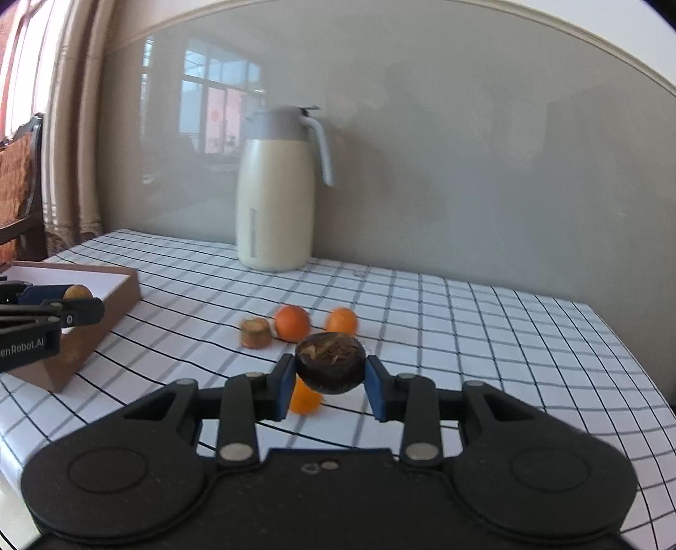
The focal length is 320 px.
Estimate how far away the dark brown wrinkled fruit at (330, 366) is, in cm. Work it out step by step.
Real size: about 2.8 cm
Edges: (330, 332), (330, 394)
Size in the image = 394 - 332 = 62 px
Depth = focal length * real size / size in the image = 320 * 2.8 / 62 = 14.5 cm
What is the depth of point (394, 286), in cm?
50.6
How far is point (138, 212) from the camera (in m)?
0.70
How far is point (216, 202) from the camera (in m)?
0.63
